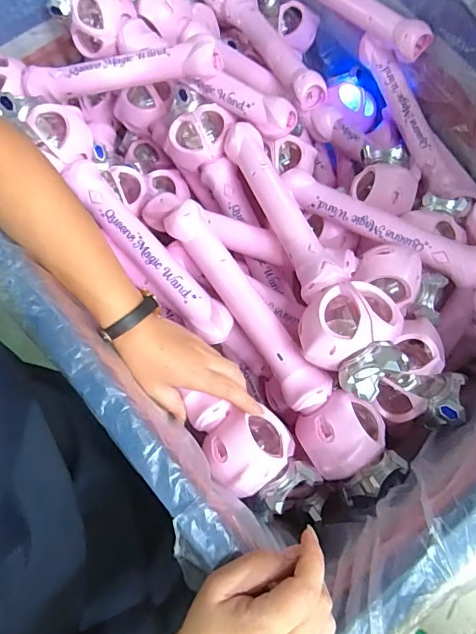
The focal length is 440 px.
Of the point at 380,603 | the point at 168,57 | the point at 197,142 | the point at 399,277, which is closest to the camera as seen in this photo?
the point at 380,603

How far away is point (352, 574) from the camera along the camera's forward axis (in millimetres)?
330

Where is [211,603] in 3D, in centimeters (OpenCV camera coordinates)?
(-1.7, 18.3, 28.1)

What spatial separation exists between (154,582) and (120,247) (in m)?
0.350

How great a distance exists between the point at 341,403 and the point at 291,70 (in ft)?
1.492

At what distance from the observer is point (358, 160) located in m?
0.675

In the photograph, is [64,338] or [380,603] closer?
[380,603]

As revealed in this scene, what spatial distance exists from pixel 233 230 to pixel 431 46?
38.4 cm

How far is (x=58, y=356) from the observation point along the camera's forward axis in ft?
1.115

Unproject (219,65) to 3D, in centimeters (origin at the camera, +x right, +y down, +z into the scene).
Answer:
(-2.3, -31.6, 55.5)

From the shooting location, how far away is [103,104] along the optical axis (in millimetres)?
686

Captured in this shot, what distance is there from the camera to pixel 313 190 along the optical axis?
54.9 centimetres

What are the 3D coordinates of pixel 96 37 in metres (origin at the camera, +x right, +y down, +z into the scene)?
(-0.189, -0.374, 0.589)

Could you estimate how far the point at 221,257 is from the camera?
48.1 cm

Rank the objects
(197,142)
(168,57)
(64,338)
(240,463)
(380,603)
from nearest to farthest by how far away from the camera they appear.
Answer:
(380,603), (64,338), (240,463), (168,57), (197,142)

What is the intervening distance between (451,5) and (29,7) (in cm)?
55.6

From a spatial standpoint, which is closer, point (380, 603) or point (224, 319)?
point (380, 603)

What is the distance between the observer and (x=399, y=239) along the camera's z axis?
517mm

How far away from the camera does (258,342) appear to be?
0.471 m

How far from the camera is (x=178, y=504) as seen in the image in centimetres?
31.6

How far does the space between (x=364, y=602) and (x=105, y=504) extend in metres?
0.248

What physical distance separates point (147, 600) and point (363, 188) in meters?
0.549

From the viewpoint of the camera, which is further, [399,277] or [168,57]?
[168,57]
